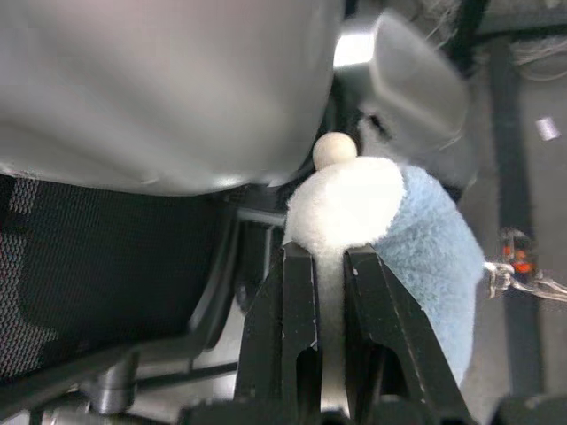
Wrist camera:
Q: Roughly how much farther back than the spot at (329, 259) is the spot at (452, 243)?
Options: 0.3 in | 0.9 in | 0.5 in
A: 0.9 in
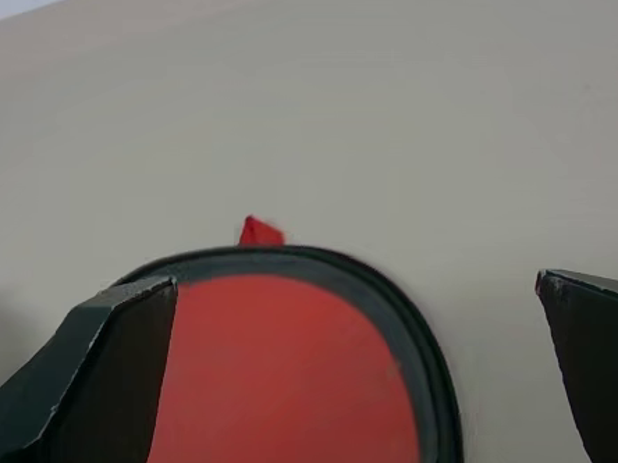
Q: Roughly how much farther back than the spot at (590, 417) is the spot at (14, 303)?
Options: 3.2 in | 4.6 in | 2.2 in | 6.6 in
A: 6.6 in
